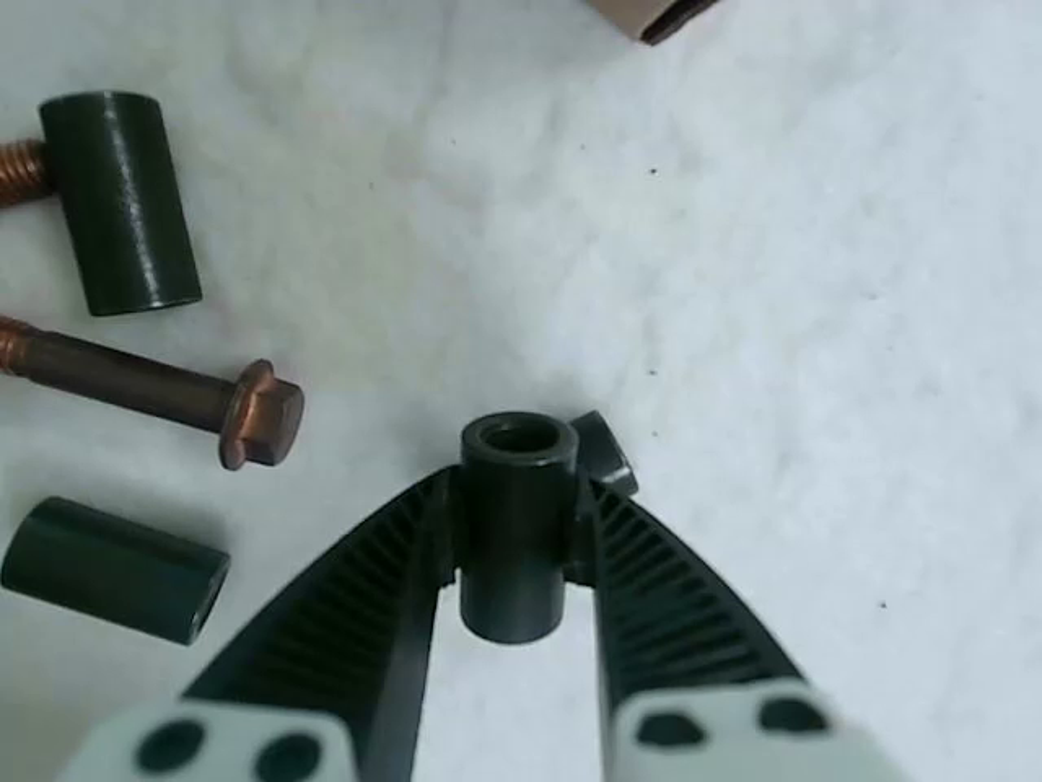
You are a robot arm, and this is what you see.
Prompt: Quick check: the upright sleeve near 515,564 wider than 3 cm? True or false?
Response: False.

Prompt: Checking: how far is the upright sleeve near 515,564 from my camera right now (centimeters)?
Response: 12.3 cm.

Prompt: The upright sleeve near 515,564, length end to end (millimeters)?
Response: 40 mm.

